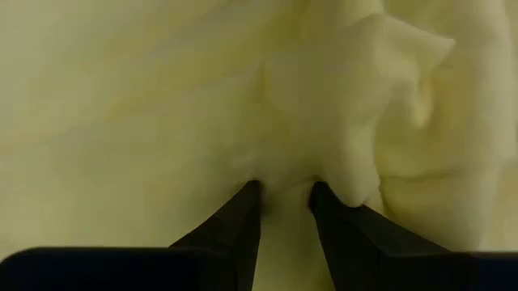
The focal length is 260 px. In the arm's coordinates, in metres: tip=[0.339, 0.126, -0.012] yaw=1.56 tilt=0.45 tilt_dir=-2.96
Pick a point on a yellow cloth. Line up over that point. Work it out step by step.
Yellow cloth: pixel (285, 175)
Spot straight below the gripper: (285, 191)
Offset right in the image ≈ 0.000 m
Offset up in the image ≈ 0.007 m
Image right, in the arm's axes = (cos(yaw), sin(yaw)) = (cos(1.56), sin(1.56)) = (0.011, 1.000)
Image up, in the arm's axes = (-sin(yaw), cos(yaw)) = (-1.000, 0.011)
Move = offset right * image right + offset up * image up = 0.000 * (0.011, 1.000) + 0.007 * (-1.000, 0.011) = (-0.007, 0.000) m
Target = tip + move = (0.339, 0.126) + (-0.007, 0.000) = (0.332, 0.126) m
Length of the move = sqrt((-0.007)^2 + 0.000^2) = 0.007 m
Lined up already (within 0.02 m)? 0.007 < 0.02, so yes
